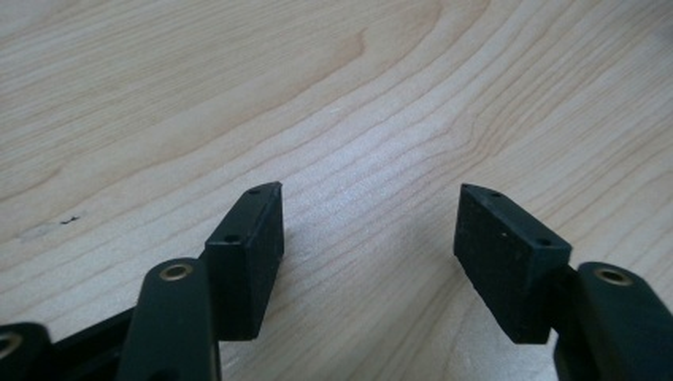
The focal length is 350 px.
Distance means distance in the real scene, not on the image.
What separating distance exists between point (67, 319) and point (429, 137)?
0.13 m

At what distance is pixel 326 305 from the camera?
0.10 meters

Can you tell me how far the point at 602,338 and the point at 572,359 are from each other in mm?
13

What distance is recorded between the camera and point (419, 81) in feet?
0.48

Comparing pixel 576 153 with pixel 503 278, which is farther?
pixel 576 153

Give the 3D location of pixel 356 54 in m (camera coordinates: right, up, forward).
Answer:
(0.009, 0.060, 0.153)

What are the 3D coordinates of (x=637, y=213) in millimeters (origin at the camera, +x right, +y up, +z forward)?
(107, -8, 121)

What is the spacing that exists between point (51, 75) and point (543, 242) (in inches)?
7.08

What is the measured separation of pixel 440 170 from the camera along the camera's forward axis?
0.12 metres

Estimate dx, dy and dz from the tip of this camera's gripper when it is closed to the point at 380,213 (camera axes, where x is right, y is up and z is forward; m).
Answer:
(0.005, 0.000, 0.002)

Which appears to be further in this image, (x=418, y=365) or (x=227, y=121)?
(x=227, y=121)

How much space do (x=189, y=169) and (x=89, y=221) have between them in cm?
3.4

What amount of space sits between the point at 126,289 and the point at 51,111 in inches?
3.15

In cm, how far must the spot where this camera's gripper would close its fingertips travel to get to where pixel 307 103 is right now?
5.3

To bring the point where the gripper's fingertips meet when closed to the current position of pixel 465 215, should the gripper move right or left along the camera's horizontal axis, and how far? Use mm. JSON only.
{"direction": "right", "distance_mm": 24}

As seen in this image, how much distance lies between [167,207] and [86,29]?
103 mm

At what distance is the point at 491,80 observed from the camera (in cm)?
15.0

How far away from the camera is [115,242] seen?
4.19 inches

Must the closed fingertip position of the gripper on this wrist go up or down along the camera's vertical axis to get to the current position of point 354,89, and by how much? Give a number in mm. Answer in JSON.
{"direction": "up", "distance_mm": 49}

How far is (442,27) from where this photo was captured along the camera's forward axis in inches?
6.52

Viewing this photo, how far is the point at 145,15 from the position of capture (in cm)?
15.9

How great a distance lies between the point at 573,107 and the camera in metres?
0.14

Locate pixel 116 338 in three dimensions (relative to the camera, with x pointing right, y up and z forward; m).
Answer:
(-0.041, -0.028, 0.064)

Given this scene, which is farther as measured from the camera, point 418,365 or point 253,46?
point 253,46

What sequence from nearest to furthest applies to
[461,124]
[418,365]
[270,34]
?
[418,365]
[461,124]
[270,34]

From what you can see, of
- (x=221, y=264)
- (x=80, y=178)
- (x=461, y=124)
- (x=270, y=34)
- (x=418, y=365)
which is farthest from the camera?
(x=270, y=34)

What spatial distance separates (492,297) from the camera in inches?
3.11
